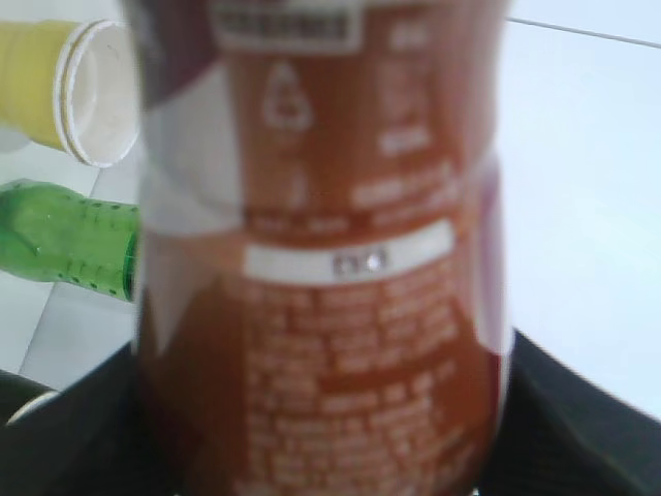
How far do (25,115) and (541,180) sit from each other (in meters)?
0.390

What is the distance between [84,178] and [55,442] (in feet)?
1.080

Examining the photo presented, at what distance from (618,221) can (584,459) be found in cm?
44.5

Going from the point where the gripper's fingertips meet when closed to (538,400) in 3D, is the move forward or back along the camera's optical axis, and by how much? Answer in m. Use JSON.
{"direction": "back", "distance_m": 0.044}

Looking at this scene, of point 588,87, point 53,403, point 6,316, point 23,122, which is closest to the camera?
point 53,403

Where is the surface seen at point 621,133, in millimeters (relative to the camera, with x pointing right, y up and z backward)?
(255, 84, -452)

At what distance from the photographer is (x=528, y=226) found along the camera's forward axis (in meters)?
0.446

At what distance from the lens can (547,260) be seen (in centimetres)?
44.6

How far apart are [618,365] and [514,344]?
0.426m

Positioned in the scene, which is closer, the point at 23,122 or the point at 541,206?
the point at 23,122

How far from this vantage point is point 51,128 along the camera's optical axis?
23.1 cm

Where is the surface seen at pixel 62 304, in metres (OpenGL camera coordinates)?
(-0.200, -0.056, -0.378)

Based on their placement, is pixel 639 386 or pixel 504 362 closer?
pixel 504 362

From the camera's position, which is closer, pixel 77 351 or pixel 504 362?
pixel 504 362

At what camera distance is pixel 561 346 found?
44.7cm

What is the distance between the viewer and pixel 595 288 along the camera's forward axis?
1.471ft

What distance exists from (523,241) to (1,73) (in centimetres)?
39.1

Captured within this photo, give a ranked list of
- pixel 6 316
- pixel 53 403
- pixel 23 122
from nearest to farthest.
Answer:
1. pixel 53 403
2. pixel 23 122
3. pixel 6 316

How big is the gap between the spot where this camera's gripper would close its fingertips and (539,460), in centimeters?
5.7

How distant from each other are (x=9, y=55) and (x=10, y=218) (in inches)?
3.53

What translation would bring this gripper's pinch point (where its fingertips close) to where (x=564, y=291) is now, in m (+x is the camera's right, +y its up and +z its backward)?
(0.204, -0.029, -0.326)

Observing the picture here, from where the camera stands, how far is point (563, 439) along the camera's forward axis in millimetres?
68

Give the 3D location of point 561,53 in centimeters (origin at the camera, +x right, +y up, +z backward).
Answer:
(20.3, 15.6, -45.3)

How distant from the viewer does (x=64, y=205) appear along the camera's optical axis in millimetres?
286

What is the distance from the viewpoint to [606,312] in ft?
1.471

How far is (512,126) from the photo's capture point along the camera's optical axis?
444 millimetres

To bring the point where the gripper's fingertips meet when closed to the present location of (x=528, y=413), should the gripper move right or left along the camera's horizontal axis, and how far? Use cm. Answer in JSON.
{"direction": "right", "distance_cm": 3.1}
